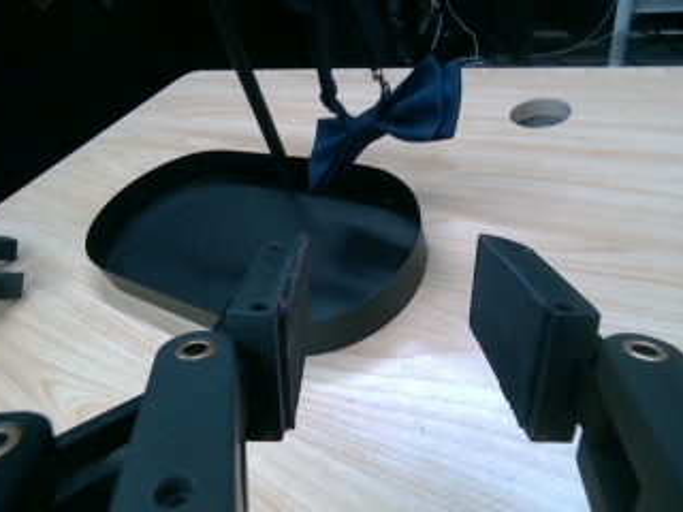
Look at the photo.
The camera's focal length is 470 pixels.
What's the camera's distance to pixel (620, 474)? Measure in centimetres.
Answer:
~6.4 cm.
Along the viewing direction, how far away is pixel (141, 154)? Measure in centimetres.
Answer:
~55.3 cm.
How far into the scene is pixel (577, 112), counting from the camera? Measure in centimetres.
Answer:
~38.1 cm.
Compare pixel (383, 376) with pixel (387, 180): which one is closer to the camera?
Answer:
Pixel (383, 376).
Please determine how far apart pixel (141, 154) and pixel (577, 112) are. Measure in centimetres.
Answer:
~46.6 cm.
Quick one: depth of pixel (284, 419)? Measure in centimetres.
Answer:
~7.9 cm.
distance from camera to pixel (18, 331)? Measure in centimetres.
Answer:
~37.1 cm.
